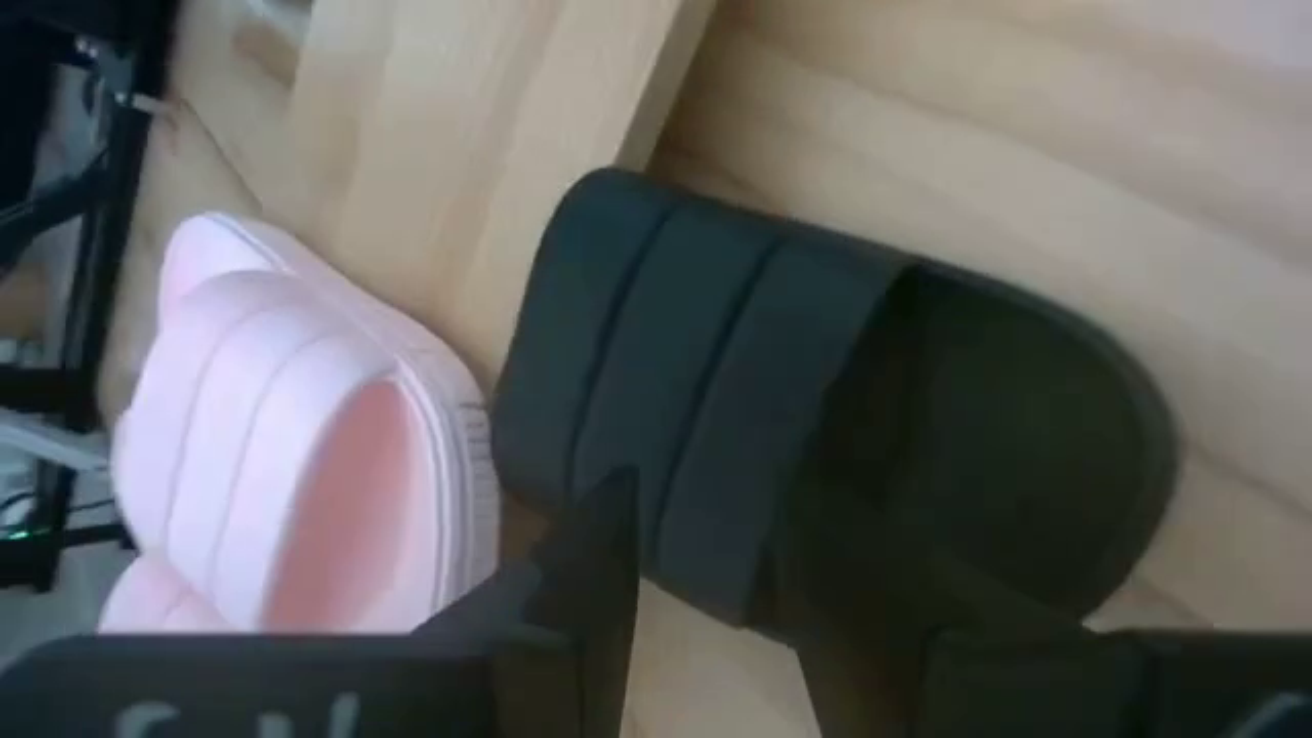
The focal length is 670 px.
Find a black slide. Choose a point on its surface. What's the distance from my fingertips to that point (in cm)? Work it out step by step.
Where the fingertips would meet: at (718, 487), depth ≈ 10.9 cm
Black slide: at (759, 357), depth ≈ 13.4 cm
Forward = object depth - fingertip depth = 13.4 - 10.9 = 2.5 cm
Right of the fingertips ≈ 1.1 cm
Down from the fingertips ≈ -2.2 cm
Total distance = √(forward² + right² + down²) = √(2.5² + 1.1² + (-2.2)²) = 3.5 cm
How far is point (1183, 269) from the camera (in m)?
0.13
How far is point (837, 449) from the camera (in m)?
0.14
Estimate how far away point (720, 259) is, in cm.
13.8
